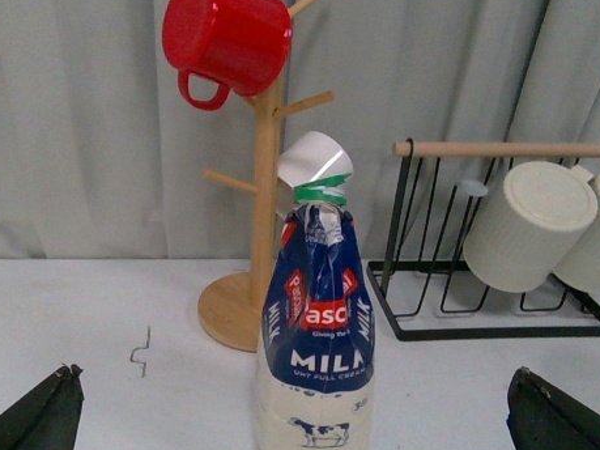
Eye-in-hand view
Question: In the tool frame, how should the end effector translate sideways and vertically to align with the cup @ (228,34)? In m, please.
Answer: left by 0.015 metres, up by 0.027 metres

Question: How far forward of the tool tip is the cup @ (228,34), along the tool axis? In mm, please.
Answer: 298 millimetres

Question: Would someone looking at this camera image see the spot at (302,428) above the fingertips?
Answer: no

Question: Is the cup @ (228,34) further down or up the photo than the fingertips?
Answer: up

